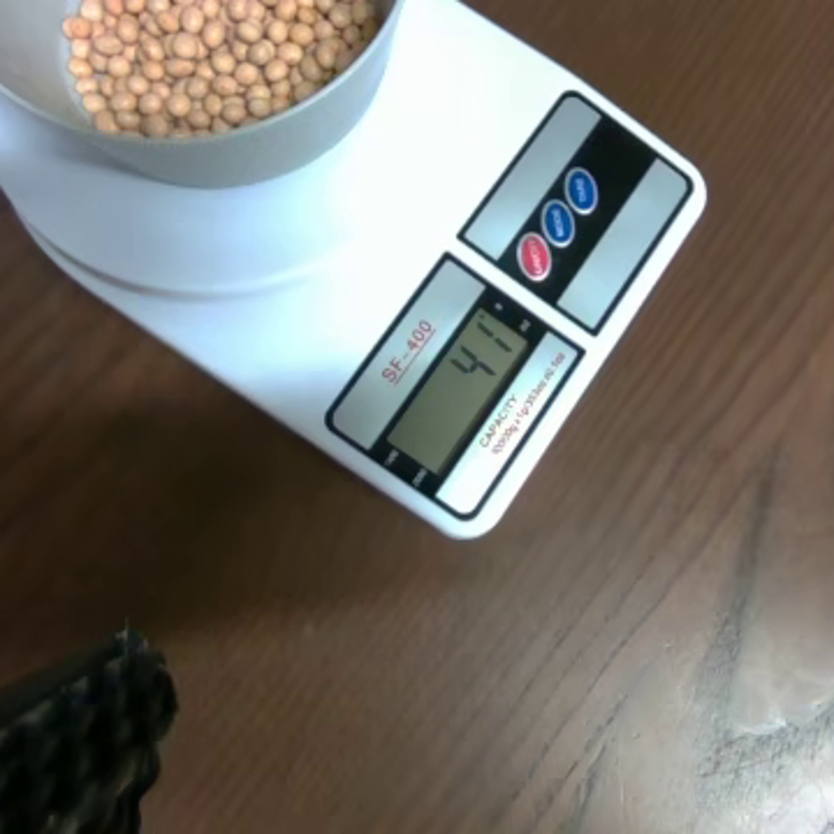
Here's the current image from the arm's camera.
Prompt: Is the gap between the fingertips and the display smaller than 40 centimetres? Write 1 for yes and 0 for no.
Response: 1

Prompt: Need to align with the white bowl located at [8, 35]: what's my horizontal and vertical correction? (Unit: cm)
Response: left 12.9, up 7.6

Prompt: How far is the scale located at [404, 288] from my fingertips? (Unit: cm)
Response: 16.3

Prompt: How far should I advance the hand so its fingertips are level with the white bowl? (Unit: cm)
Response: 14.1

